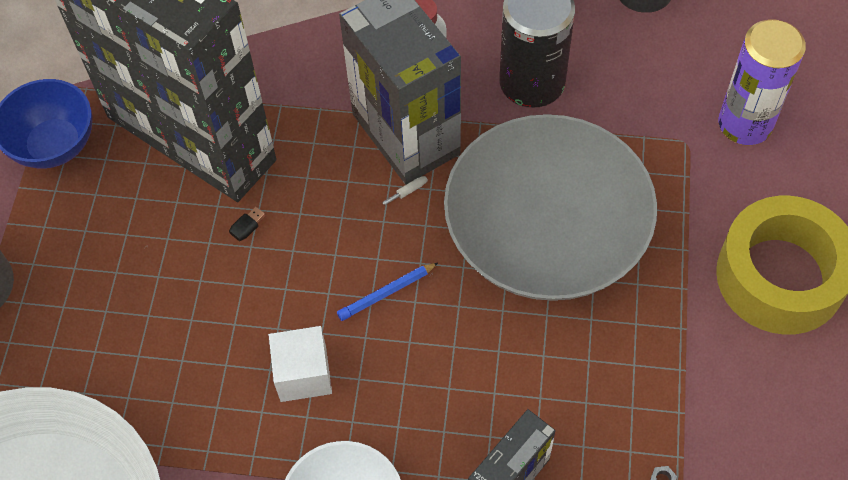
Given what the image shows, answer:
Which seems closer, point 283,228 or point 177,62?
point 177,62

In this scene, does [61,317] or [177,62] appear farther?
[61,317]

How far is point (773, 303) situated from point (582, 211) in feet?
0.65

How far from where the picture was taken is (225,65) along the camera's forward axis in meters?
1.01

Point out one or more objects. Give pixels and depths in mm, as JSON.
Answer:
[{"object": "bowl", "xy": [550, 207], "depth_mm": 1153}, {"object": "block", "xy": [300, 364], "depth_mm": 1039}]

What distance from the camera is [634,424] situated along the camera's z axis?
3.459ft

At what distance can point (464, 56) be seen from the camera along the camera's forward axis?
1.25m

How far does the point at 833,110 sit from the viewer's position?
120.4 centimetres

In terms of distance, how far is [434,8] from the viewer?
1151mm

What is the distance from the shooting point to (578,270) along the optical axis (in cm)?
111.9

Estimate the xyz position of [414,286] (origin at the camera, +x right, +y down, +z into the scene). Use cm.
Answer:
(-0.9, 4.3, 112.2)

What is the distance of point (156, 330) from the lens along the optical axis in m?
1.11

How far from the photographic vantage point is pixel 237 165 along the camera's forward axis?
112.7cm

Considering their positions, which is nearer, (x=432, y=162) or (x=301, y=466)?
(x=301, y=466)

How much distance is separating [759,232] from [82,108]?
0.66 m

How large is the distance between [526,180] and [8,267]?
0.49 meters

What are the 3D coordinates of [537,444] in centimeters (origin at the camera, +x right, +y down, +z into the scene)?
(9.0, 16.2, 96.7)

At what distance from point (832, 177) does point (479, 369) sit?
1.286ft
